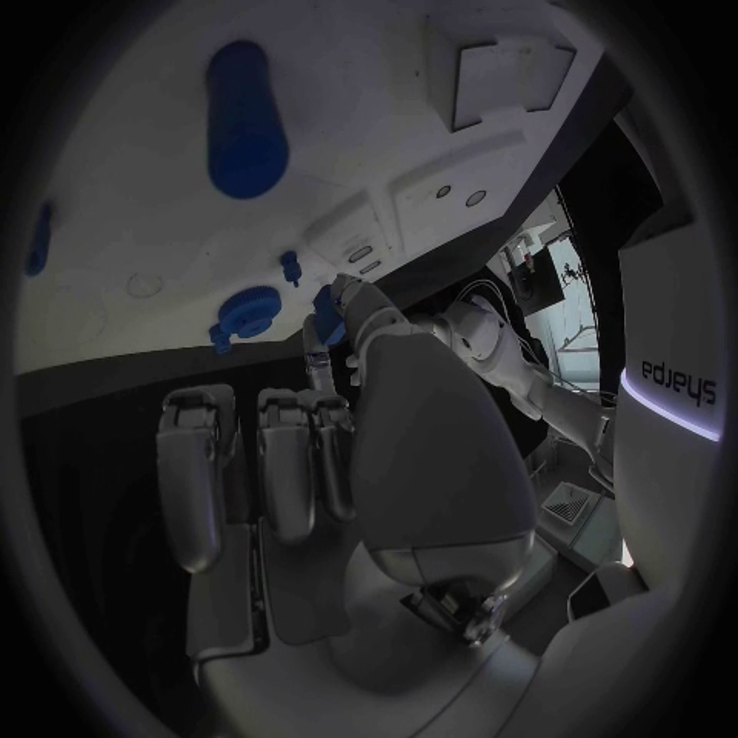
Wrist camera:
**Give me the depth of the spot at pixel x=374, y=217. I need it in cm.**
13.8 centimeters

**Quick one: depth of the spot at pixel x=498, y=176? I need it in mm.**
131 millimeters

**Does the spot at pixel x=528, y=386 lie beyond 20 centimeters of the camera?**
yes

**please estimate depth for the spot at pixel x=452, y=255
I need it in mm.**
334 millimeters

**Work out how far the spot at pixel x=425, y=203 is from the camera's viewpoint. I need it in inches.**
5.6 inches

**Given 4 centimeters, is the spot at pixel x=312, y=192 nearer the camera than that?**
no

